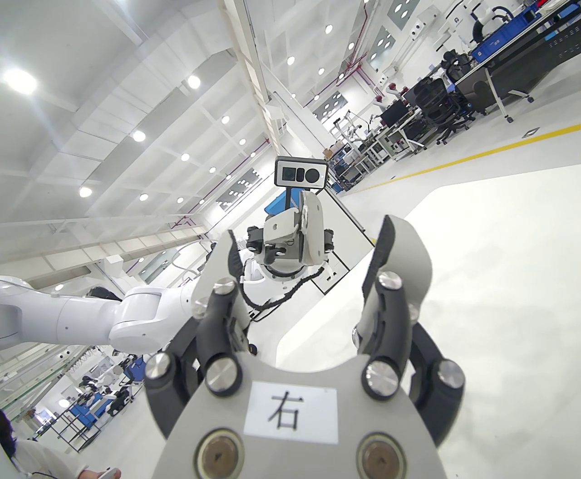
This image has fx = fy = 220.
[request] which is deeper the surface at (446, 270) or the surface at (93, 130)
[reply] the surface at (93, 130)
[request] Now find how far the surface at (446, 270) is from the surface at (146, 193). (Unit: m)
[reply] 6.15m
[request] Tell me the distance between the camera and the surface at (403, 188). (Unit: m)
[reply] 3.45m
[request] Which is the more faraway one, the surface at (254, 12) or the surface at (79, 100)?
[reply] the surface at (254, 12)
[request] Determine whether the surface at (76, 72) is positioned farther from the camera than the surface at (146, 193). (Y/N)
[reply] N
